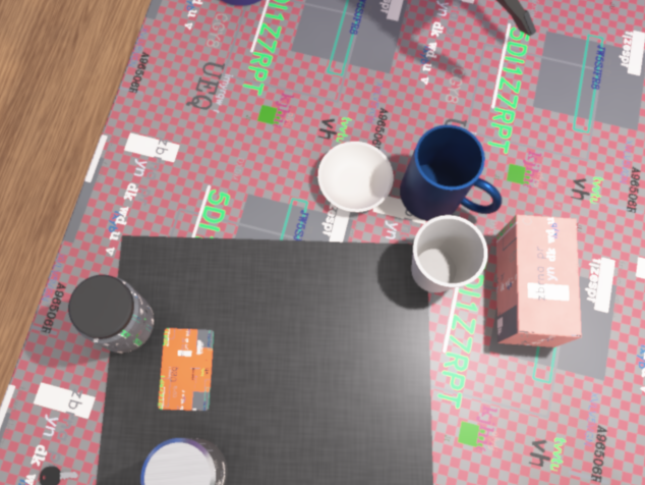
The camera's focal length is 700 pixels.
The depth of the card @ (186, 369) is 30 inches.
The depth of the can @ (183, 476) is 24 inches.
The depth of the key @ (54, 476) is 28 inches.
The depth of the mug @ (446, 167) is 33 inches.
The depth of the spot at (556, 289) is 28 inches.
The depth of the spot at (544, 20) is 35 inches.
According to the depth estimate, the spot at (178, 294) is 31 inches from the camera.
